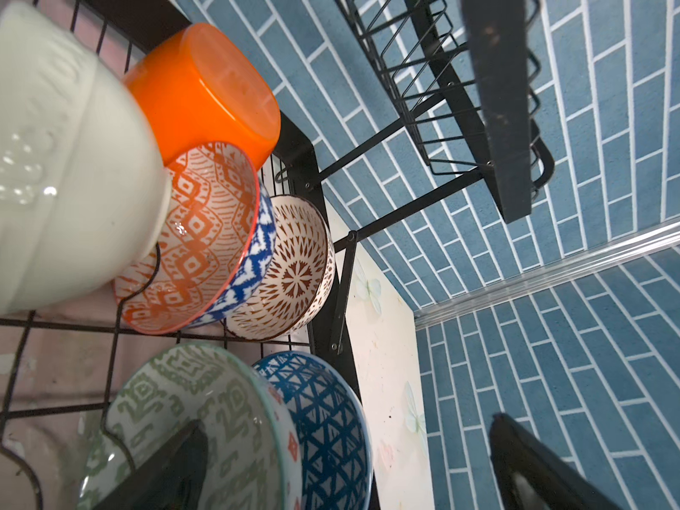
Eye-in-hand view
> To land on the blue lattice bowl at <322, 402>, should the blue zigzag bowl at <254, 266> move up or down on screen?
down
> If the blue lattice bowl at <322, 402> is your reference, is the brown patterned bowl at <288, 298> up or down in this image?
up
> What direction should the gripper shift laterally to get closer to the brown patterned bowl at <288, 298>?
left
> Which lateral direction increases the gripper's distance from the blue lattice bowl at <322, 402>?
right
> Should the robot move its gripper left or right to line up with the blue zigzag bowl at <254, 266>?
left
